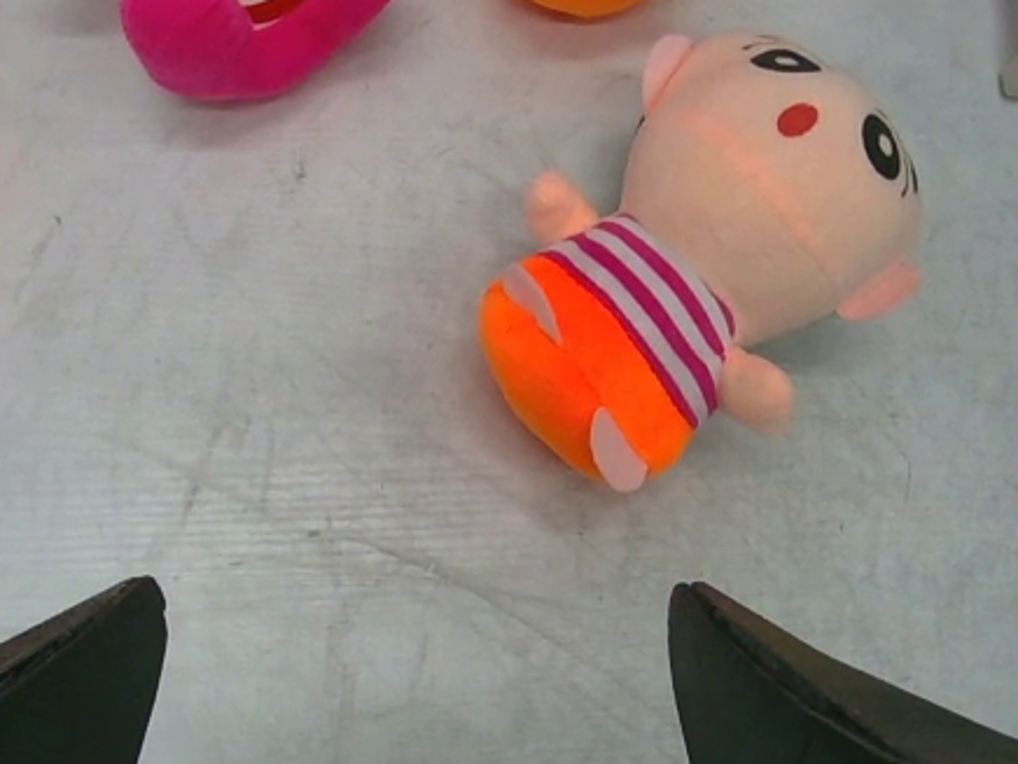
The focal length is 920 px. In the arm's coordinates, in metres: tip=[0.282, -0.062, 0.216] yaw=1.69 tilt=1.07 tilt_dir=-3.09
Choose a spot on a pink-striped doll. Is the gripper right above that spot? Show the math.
Pink-striped doll: pixel (239, 10)
Where the gripper would land: (375, 636)
Error right in the picture: about -0.054 m
Error up in the picture: about 0.212 m
Picture right, in the arm's axes = (cos(yaw), sin(yaw)) = (cos(1.69), sin(1.69)) = (-0.119, 0.993)
Picture up, in the arm's axes = (-sin(yaw), cos(yaw)) = (-0.993, -0.119)
Move = error right * picture right + error up * picture up = -0.054 * (-0.119, 0.993) + 0.212 * (-0.993, -0.119) = (-0.204, -0.079) m
New position = tip + move = (0.282, -0.062) + (-0.204, -0.079) = (0.078, -0.141) m
Length of the move = sqrt((-0.204)^2 + (-0.079)^2) = 0.219 m
Lined up (within 0.02 m)? 0.219 >= 0.02, so no
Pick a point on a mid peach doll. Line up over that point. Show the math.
Mid peach doll: pixel (769, 216)
Where the gripper would land: (375, 636)
Error right in the picture: about 0.119 m
Error up in the picture: about 0.131 m
Picture right, in the arm's axes = (cos(yaw), sin(yaw)) = (cos(1.69), sin(1.69)) = (-0.119, 0.993)
Picture up, in the arm's axes = (-sin(yaw), cos(yaw)) = (-0.993, -0.119)
Move = error right * picture right + error up * picture up = 0.119 * (-0.119, 0.993) + 0.131 * (-0.993, -0.119) = (-0.144, 0.103) m
New position = tip + move = (0.282, -0.062) + (-0.144, 0.103) = (0.138, 0.041) m
Length of the move = sqrt((-0.144)^2 + 0.103^2) = 0.177 m
Already lined up (within 0.02 m)? 0.177 >= 0.02, so no
